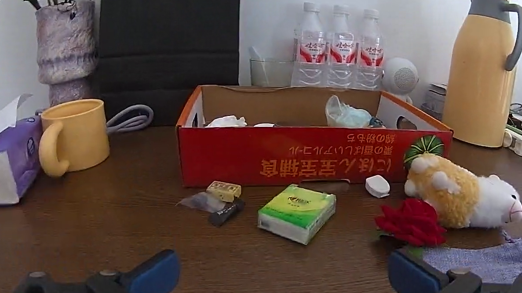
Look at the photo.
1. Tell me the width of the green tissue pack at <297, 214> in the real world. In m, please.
~0.056 metres.
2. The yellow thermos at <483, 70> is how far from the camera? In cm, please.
~50.8 centimetres.
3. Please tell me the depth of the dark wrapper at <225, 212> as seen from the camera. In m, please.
~0.310 metres.
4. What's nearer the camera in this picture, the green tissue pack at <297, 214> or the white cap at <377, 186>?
The green tissue pack.
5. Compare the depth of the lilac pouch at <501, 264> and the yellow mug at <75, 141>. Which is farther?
The yellow mug.
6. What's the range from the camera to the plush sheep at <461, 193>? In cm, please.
~28.1 centimetres.
